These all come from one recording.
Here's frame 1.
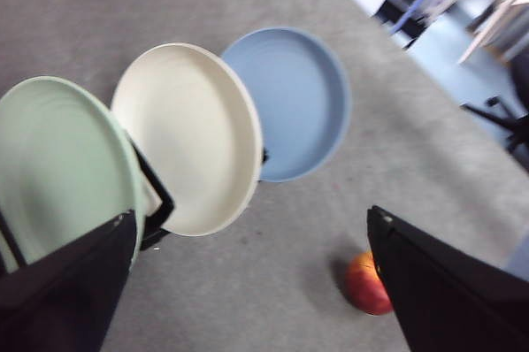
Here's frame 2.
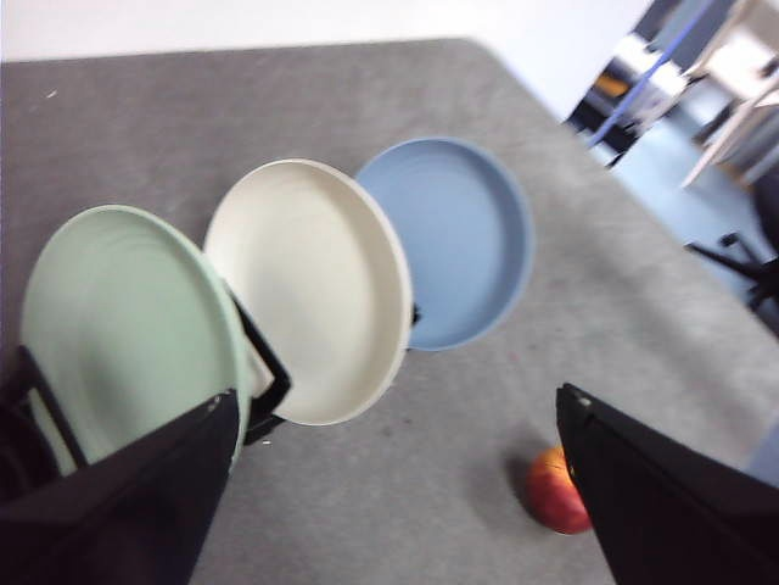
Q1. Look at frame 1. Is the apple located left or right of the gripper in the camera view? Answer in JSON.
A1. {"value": "right"}

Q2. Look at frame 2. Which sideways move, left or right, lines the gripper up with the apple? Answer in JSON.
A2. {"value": "right"}

